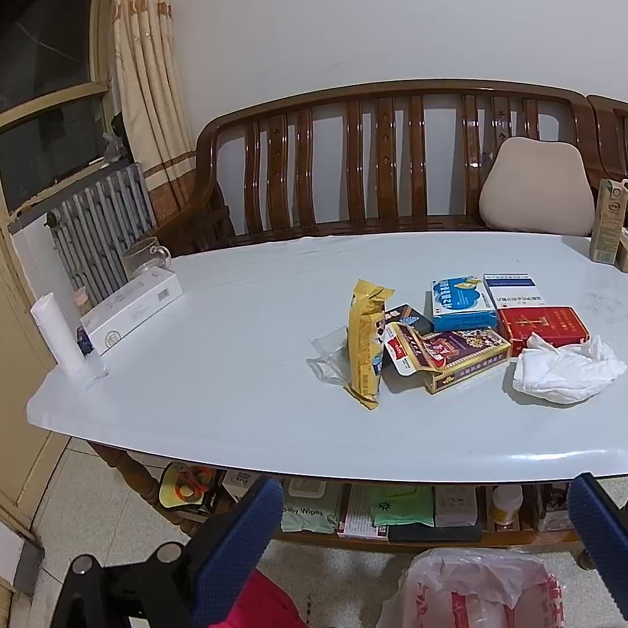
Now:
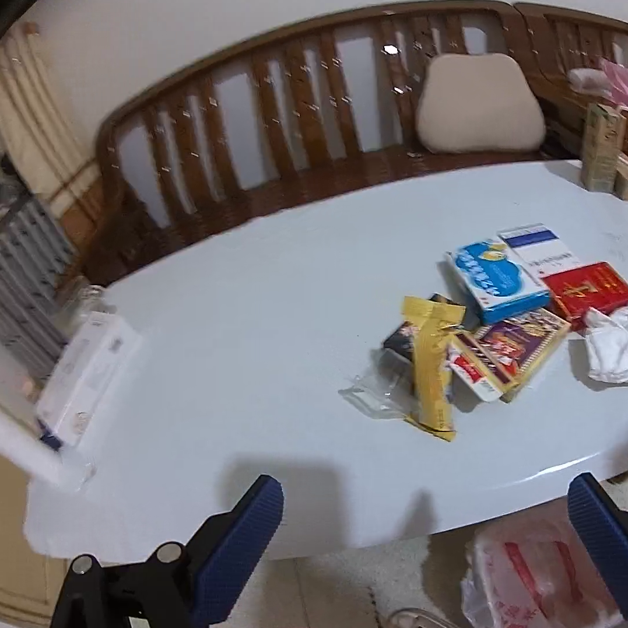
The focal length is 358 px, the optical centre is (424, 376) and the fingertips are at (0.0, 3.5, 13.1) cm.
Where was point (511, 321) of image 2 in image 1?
[458, 333]
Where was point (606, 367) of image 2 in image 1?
[528, 379]
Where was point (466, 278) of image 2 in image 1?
[434, 297]
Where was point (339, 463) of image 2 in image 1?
[281, 408]
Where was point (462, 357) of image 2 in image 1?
[395, 340]
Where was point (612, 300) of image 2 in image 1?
[561, 334]
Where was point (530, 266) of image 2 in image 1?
[497, 299]
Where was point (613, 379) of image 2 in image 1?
[531, 391]
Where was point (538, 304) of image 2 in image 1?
[485, 323]
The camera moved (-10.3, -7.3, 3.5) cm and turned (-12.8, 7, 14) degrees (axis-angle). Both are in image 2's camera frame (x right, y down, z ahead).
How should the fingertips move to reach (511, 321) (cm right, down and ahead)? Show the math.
In image 1: (458, 333)
Lens distortion: small
With the camera's turn undone = (458, 333) rotated by (12.8, -7, -14) degrees = (393, 247)
Shift in x = 393 - 511 = -118 px
Pixels from centre = 393 - 424 = -31 px
Depth = (focal length * move right - pixels from centre * move ahead) / shift = (358 * (-10.3) - (-31) * 3.5) / (-118) = (-3687.4 - (-108.5)) / (-118) = -3578.9 / (-118) = 30.3 cm
Right of the camera = (x - centre x) * depth / focal length = (511 - 424) * 30.3 / 358 = 7.4 cm
Down from the camera = (y - centre y) * depth / focal length = (321 - 376) * 30.3 / 358 = -4.7 cm
From the fingertips = (right, down, depth) - fingertips = (7.4, -4.7, 30.3) - (0.0, 3.5, 13.1) = (7.4, -8.2, 17.2) cm
Between the fingers? no
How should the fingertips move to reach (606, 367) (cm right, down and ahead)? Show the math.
In image 1: (528, 379)
Lens distortion: too large to triangulate
Depth: about 25.9 cm
Right of the camera: about 14.5 cm
Down from the camera: about -0.7 cm
From the fingertips = (right, down, depth) - fingertips = (14.5, -0.7, 25.9) - (0.0, 3.5, 13.1) = (14.5, -4.2, 12.8) cm
Between the fingers? no
